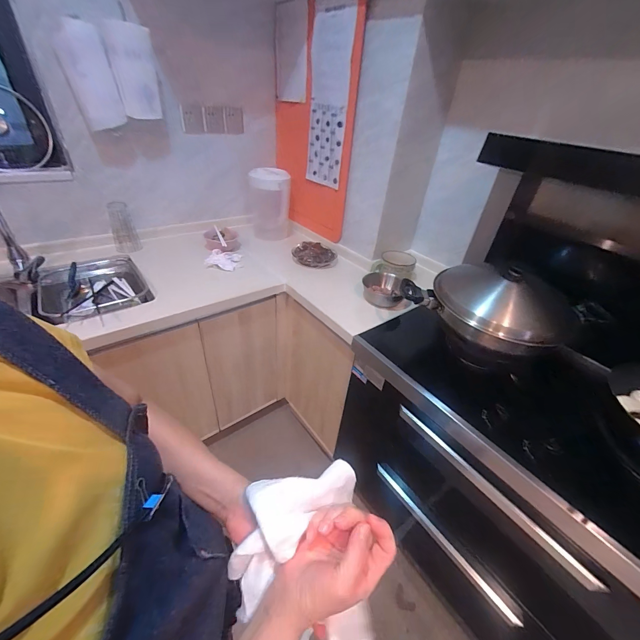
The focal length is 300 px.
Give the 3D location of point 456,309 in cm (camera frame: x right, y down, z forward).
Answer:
(34.6, -2.7, 76.4)

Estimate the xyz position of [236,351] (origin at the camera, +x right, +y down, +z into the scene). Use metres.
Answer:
(-0.344, 0.132, 1.250)

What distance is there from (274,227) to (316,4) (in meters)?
0.822

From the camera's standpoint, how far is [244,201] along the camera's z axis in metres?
1.463

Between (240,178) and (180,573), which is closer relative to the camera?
(180,573)

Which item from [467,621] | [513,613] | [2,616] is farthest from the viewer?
[467,621]

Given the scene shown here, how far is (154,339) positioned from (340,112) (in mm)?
1031

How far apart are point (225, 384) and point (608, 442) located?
123.5cm

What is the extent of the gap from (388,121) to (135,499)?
1.212 metres

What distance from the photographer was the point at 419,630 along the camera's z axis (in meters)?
0.992

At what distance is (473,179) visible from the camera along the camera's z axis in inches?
41.67

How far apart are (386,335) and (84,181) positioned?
4.290 feet

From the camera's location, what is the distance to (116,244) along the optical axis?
1262mm

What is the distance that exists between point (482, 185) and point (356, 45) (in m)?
0.599

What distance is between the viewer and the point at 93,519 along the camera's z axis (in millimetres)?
204

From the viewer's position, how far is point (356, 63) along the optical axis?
3.190 feet

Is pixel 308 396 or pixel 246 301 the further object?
pixel 308 396

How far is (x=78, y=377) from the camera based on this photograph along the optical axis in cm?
23.7

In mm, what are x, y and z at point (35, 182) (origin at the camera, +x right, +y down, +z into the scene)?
(-1049, -508, 1115)

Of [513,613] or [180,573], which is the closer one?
[180,573]

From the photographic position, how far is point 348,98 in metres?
1.065

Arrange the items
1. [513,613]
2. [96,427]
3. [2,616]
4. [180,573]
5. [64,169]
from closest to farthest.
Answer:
1. [2,616]
2. [96,427]
3. [180,573]
4. [513,613]
5. [64,169]

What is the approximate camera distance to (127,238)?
4.141ft
